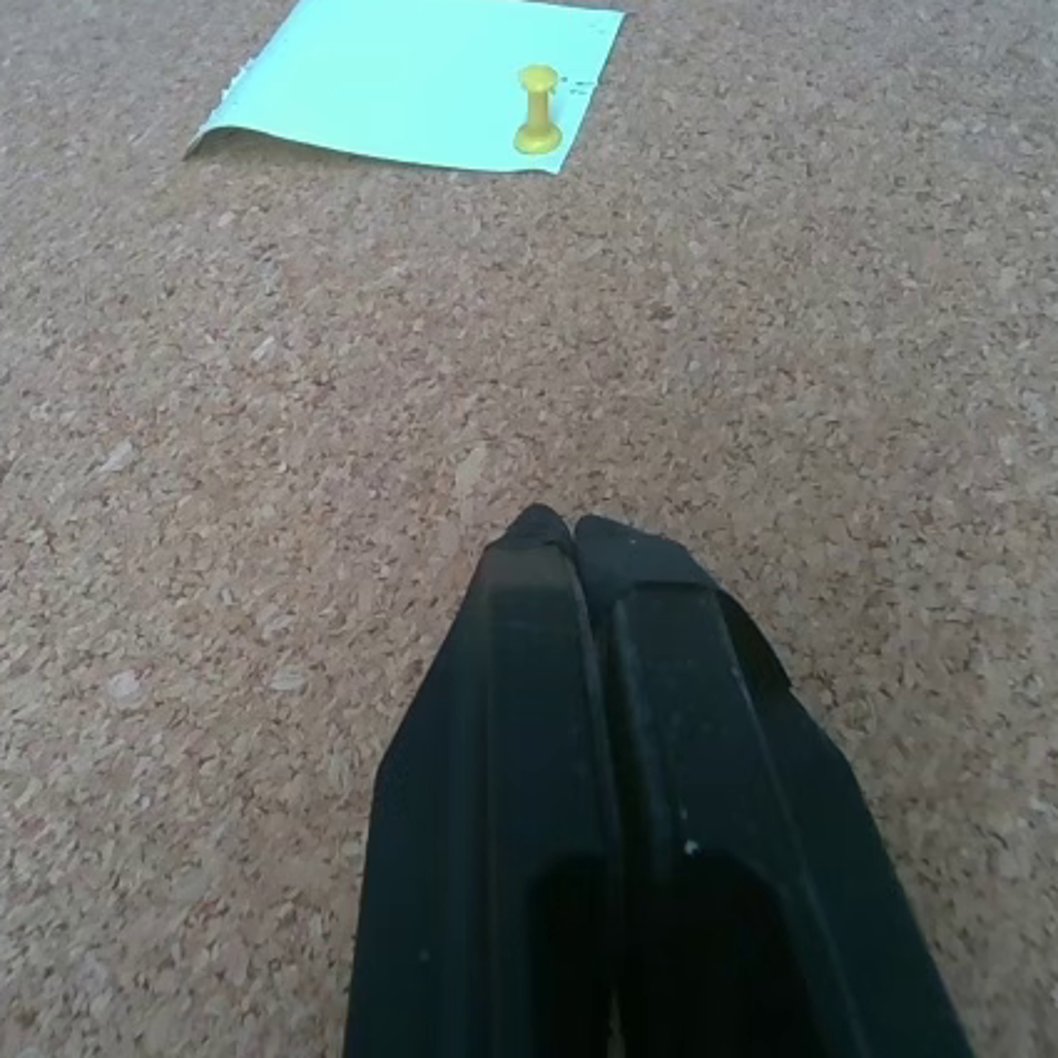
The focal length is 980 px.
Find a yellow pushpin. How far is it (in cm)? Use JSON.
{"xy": [541, 135], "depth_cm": 16.1}
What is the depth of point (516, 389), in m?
0.126
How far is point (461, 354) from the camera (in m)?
0.133
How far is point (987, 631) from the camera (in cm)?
9.5
